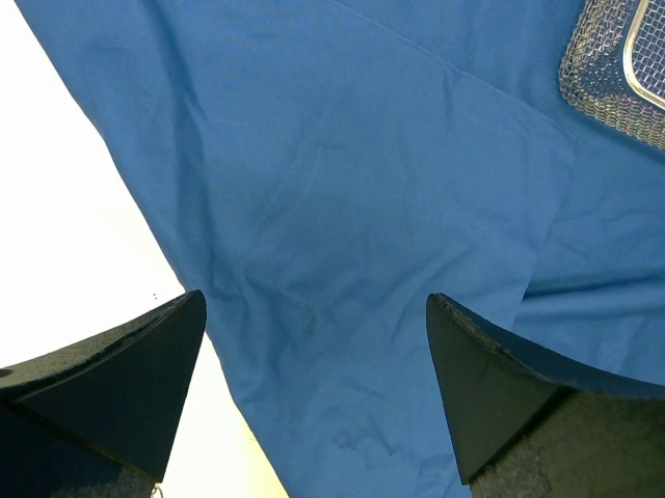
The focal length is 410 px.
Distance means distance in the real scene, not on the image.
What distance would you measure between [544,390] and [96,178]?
28.2 centimetres

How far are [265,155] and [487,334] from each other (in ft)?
0.70

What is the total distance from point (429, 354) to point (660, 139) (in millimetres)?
234

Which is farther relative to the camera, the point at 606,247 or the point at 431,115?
the point at 606,247

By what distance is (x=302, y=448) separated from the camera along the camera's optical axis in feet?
1.05

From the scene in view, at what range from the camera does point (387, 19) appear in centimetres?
27.3

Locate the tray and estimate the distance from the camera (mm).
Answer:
(613,62), 239 mm

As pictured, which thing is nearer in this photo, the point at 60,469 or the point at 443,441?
the point at 60,469

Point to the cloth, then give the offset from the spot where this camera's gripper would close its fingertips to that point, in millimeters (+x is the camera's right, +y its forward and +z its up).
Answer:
(343, 176), offset (14, 138, 71)

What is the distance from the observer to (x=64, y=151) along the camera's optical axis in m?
0.26

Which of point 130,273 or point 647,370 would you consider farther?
point 647,370

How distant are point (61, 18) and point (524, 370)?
30.6cm

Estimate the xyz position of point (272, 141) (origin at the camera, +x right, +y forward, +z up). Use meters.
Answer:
(-0.039, 0.276, 0.076)

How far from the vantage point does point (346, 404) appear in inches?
12.58

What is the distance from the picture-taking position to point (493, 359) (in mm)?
89

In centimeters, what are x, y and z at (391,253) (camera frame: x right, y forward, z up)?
(4.5, 30.3, 0.0)

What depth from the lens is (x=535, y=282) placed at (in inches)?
12.81

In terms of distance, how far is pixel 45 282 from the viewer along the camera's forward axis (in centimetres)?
27.2

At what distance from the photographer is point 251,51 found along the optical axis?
10.38 inches
